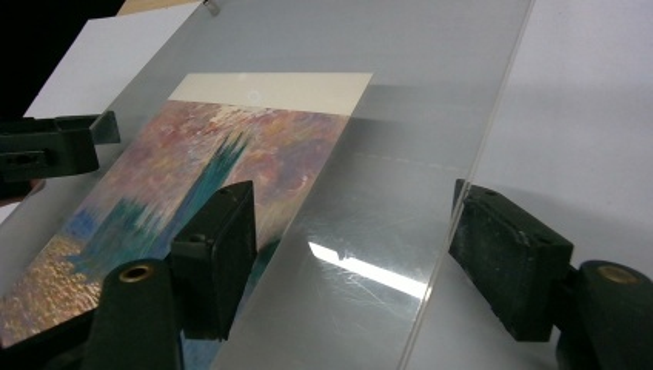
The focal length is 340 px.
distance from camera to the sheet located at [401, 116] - 0.142 metres.
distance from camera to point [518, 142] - 0.120 metres.
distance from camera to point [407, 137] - 0.131 metres.
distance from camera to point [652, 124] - 0.103 metres.
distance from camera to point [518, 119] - 0.123 metres.
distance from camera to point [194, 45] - 0.264 metres.
